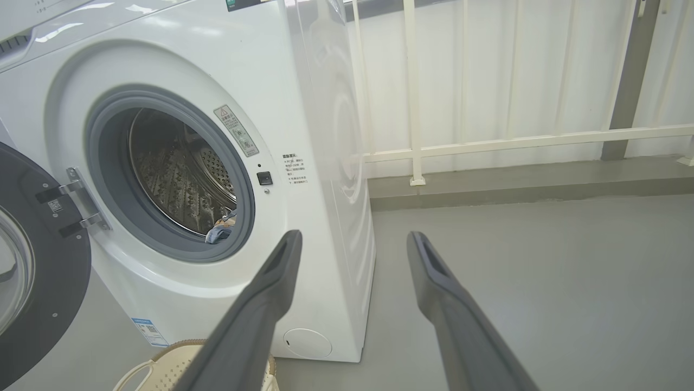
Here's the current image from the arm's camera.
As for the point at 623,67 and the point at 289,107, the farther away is the point at 623,67.
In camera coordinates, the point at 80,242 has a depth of 0.509 meters.
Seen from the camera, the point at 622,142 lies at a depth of 1.195 meters.
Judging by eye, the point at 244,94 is 0.356 meters from the camera.
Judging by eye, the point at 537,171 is 1.245 meters from the camera.
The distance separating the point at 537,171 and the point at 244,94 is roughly 1.374 meters.
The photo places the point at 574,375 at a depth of 0.510 meters.
